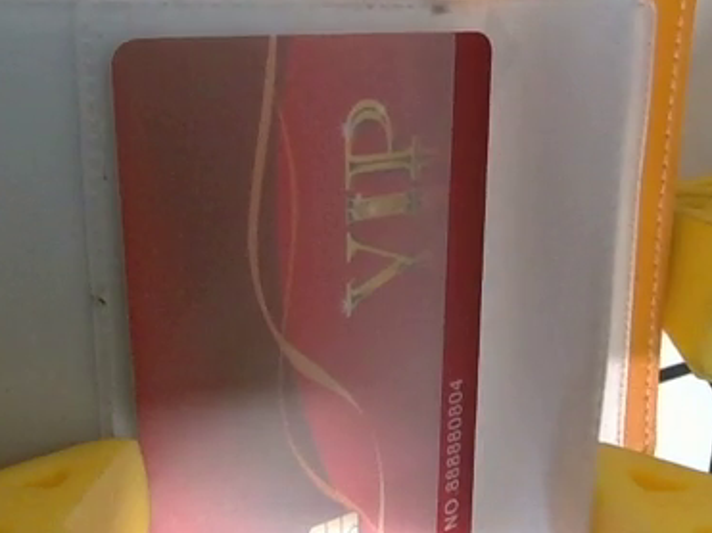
is it lined up with the red credit card at x=296, y=311 within 3.3 centimetres or not Yep.
As viewed from the wrist camera, by how much is the card holder at x=663, y=158 above or below the gripper's line? 1.6 centimetres up.
Relative to the hand, does the card holder at x=663, y=158 fall on the left or right? Right.
How far does the card holder at x=663, y=158 lie from the point of view of this shot? Approx. 14.3 centimetres.
What distance is the red credit card at x=296, y=311 from the camera at? Approx. 9.6 centimetres.
